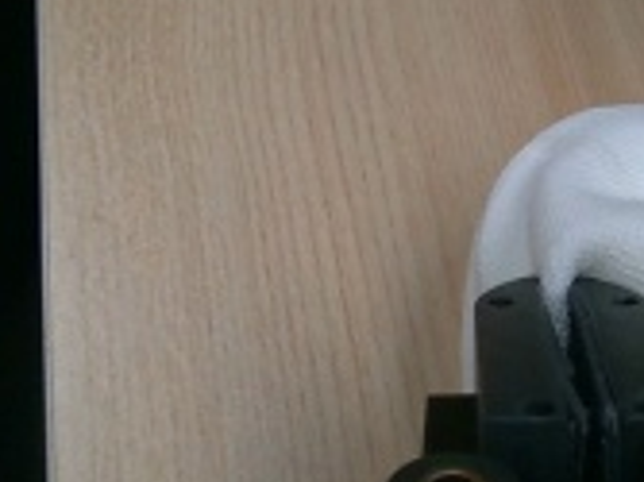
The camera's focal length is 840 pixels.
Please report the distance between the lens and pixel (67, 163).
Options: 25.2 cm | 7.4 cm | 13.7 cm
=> 13.7 cm
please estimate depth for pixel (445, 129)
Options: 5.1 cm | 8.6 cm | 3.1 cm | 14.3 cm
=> 14.3 cm
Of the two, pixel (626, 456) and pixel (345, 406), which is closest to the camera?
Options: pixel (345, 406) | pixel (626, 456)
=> pixel (626, 456)
